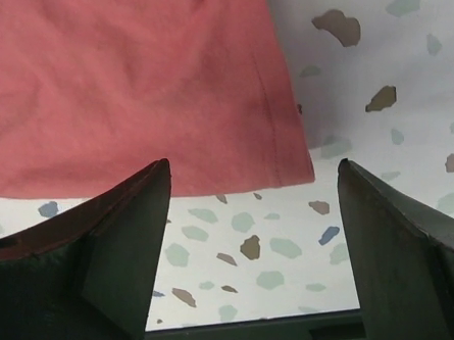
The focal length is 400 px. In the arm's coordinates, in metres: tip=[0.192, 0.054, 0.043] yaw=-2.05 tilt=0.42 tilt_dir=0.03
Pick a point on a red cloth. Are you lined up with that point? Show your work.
Red cloth: at (100, 43)
Spot straight below the gripper: (271, 121)
Gap right in the picture ≈ -0.079 m
Gap up in the picture ≈ 0.030 m
Picture right, in the arm's axes = (cos(yaw), sin(yaw)) = (cos(-2.05), sin(-2.05)) = (-0.461, -0.887)
Picture up, in the arm's axes = (-sin(yaw), cos(yaw)) = (0.887, -0.461)
Move = gap right × picture right + gap up × picture up = -0.079 × (-0.461, -0.887) + 0.030 × (0.887, -0.461) = (0.063, 0.056) m
Target = tip + move = (0.192, 0.054) + (0.063, 0.056) = (0.255, 0.110) m
Distance to move = √(0.063² + 0.056²) = 0.084 m
Lined up (within 0.02 m)? 0.084 ≥ 0.02, so no
